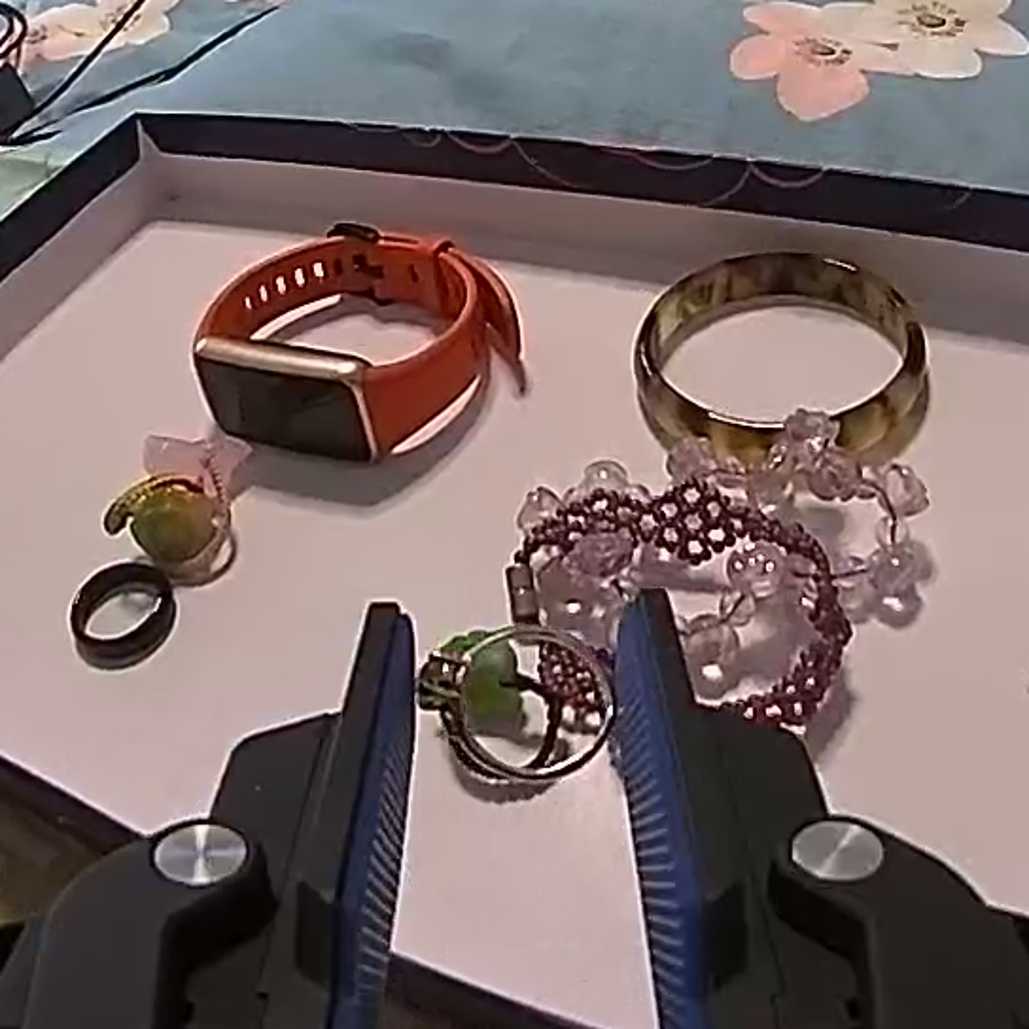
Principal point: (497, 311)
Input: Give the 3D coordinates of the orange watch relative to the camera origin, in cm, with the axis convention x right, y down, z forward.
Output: [-4.6, 0.9, 24.2]
